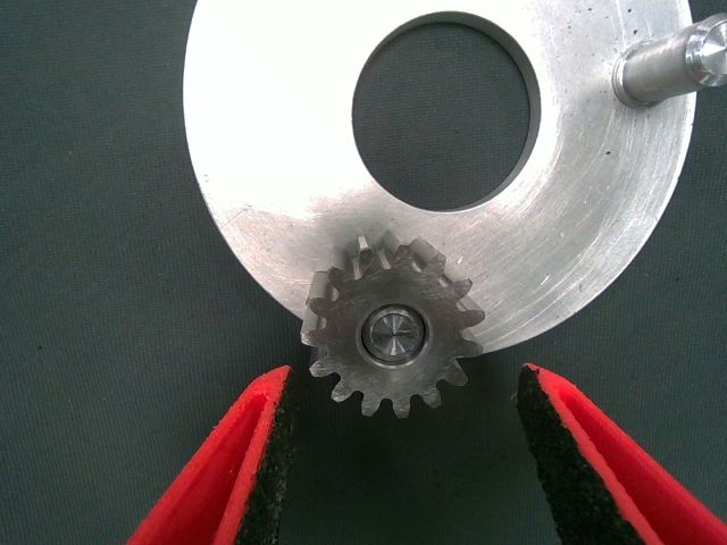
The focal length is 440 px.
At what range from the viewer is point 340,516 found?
14.6 centimetres

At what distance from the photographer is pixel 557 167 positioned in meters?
0.12

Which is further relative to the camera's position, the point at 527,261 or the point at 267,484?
the point at 527,261

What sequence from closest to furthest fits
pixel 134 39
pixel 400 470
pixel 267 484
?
1. pixel 267 484
2. pixel 134 39
3. pixel 400 470

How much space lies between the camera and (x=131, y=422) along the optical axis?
0.14m

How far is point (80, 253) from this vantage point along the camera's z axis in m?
0.12

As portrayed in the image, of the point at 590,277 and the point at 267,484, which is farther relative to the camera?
the point at 590,277

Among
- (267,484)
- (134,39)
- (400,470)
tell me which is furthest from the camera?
(400,470)

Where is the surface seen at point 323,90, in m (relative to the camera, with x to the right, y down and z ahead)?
(-0.011, -0.049, 0.112)

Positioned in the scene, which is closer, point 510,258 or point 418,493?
point 510,258

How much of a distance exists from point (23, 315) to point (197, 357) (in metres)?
0.05

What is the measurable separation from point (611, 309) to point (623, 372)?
2.3 cm

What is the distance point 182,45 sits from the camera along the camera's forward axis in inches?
4.43

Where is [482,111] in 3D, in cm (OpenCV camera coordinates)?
(3.2, -4.7, 12.1)

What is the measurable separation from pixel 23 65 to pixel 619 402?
0.20 m

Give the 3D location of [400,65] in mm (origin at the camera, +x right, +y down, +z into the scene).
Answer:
(9, -58, 117)

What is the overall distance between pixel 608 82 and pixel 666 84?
16 mm

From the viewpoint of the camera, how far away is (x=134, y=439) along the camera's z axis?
136mm

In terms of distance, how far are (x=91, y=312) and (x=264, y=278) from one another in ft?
0.17

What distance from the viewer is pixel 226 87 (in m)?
0.11

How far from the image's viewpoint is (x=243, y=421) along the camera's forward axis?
0.255 ft

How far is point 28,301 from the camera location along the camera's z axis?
12.5cm

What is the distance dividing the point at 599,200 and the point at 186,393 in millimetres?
134
